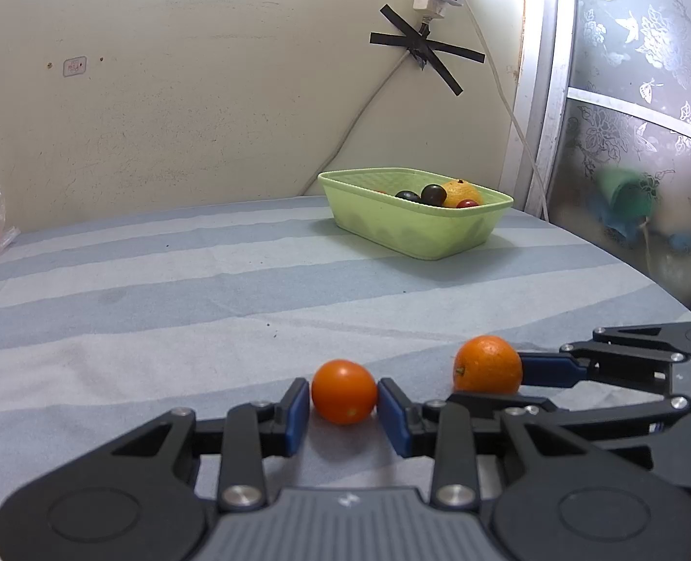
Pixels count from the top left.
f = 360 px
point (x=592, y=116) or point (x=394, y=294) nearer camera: point (x=394, y=294)
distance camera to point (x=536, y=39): 52 cm
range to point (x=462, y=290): 28 cm
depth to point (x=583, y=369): 14 cm
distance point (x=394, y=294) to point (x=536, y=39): 64 cm
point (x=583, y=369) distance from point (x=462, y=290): 14 cm
